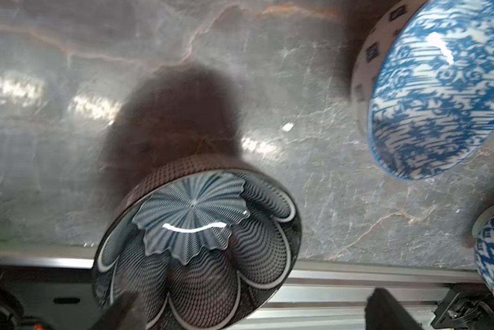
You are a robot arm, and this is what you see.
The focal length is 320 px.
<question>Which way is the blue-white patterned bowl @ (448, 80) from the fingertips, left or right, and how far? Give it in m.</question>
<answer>0.141 meters right</answer>
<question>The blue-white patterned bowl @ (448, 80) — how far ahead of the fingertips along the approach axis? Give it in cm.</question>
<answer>roughly 15.8 centimeters</answer>
